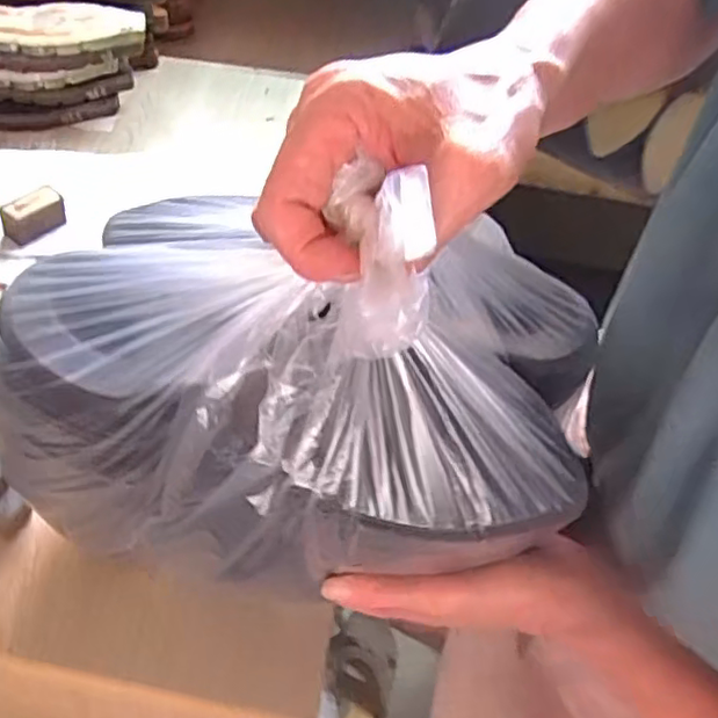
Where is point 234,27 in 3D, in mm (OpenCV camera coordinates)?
(-208, -522, 1137)

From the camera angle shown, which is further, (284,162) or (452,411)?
(452,411)

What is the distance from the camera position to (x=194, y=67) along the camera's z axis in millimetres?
1068

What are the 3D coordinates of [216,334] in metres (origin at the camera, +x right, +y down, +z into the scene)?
(-0.063, -0.010, 0.293)

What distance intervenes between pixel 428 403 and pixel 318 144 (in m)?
0.114

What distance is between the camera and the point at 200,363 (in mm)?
300

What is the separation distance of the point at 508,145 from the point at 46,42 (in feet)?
2.663

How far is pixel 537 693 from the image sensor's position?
512 millimetres

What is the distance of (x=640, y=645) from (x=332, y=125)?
0.896ft

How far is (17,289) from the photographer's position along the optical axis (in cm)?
32.5

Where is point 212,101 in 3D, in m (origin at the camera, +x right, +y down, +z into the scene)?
(-0.222, -0.372, 1.030)

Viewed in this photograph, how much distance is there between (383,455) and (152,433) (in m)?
0.114

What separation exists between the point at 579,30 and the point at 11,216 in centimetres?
62.2

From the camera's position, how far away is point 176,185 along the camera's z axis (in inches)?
37.10

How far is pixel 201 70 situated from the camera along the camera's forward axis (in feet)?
3.507

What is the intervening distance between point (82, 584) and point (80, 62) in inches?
27.43

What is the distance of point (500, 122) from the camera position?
254mm

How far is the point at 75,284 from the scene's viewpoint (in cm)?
31.3

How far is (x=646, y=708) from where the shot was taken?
338 mm
